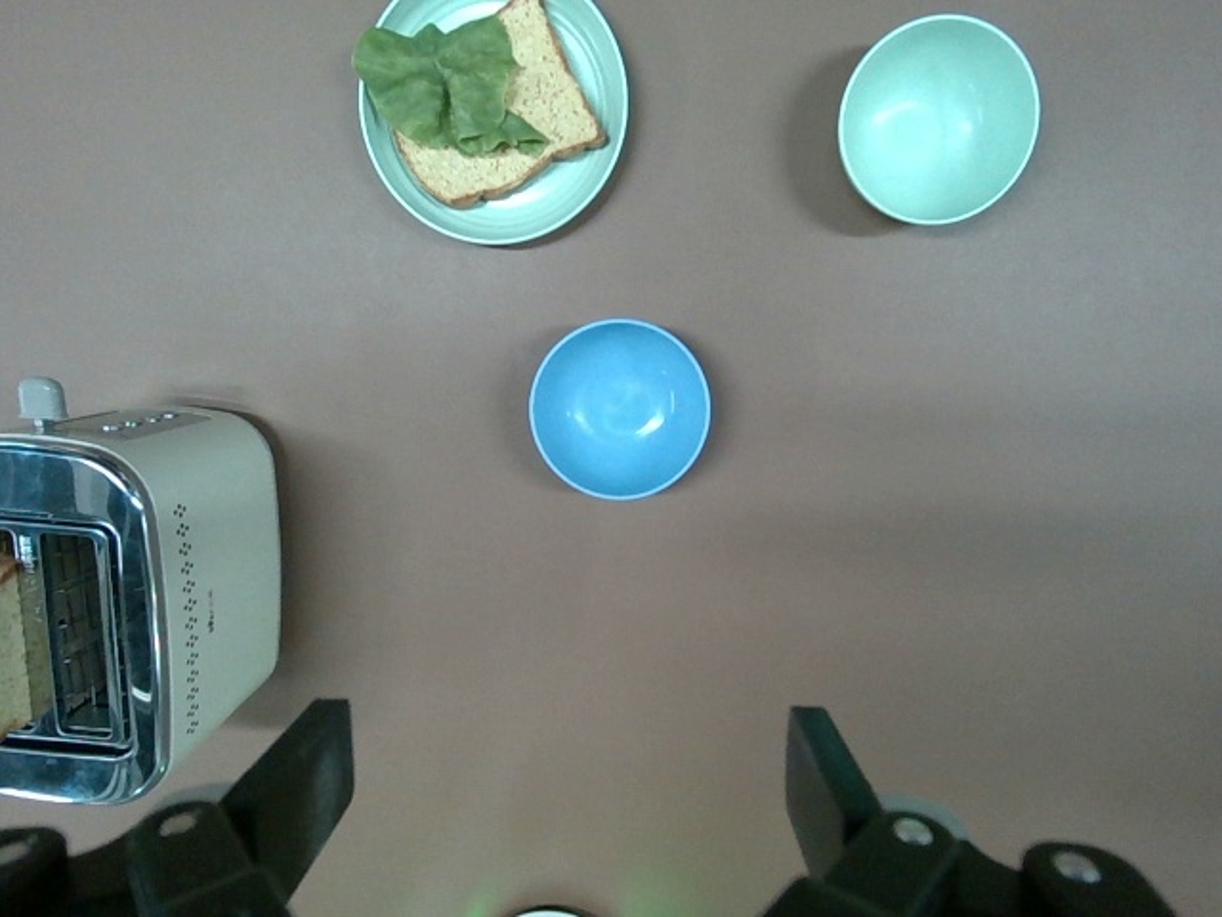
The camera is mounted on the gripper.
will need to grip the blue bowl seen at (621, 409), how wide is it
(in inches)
5.5in
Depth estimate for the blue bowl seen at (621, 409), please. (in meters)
0.598m
